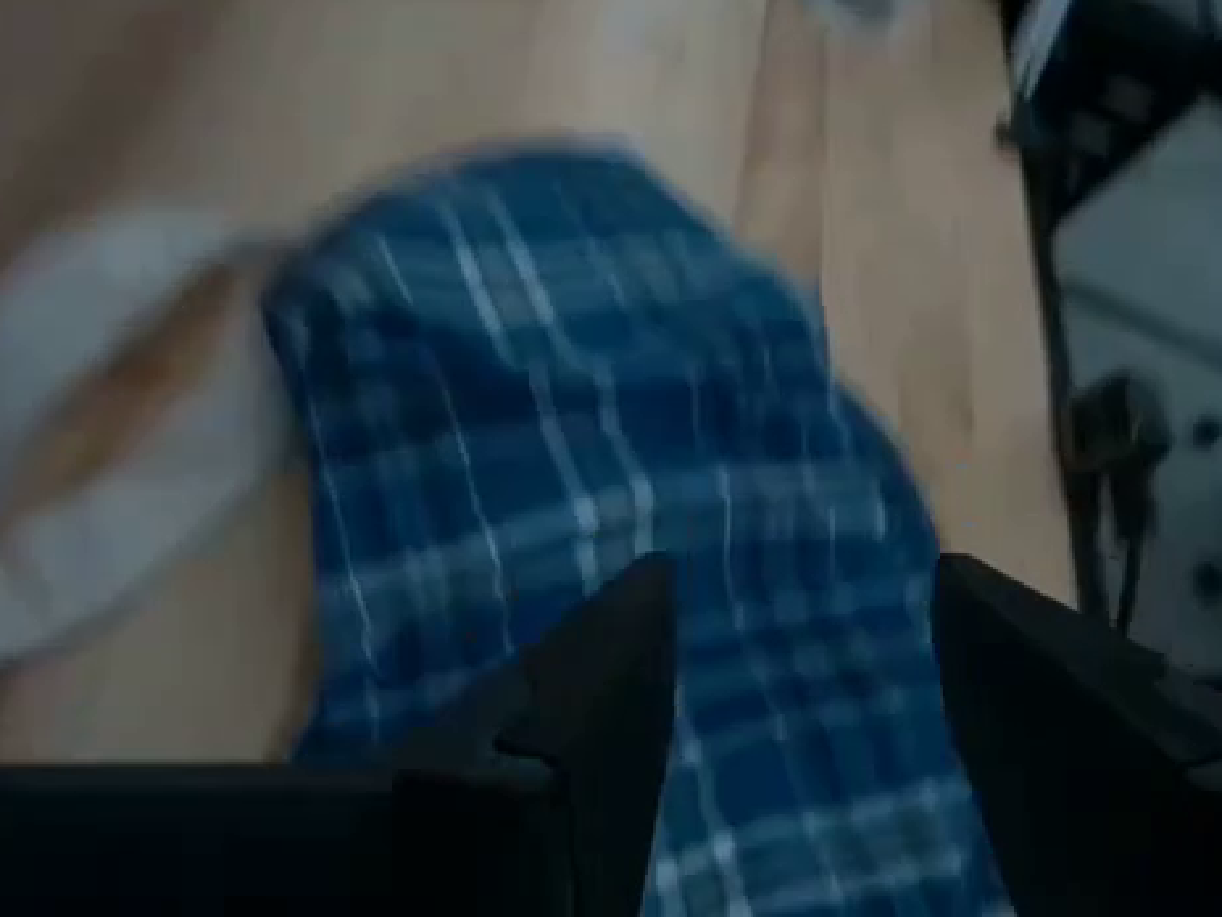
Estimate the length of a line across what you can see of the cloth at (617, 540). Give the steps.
Actual size ≈ 20.5 cm
Edges: (317, 566), (926, 515)
Apparent size = sqrt((926 - 317)^2 + (566 - 515)^2) = 611 px
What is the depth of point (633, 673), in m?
0.076
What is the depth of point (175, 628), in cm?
26.4
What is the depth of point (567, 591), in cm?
24.4
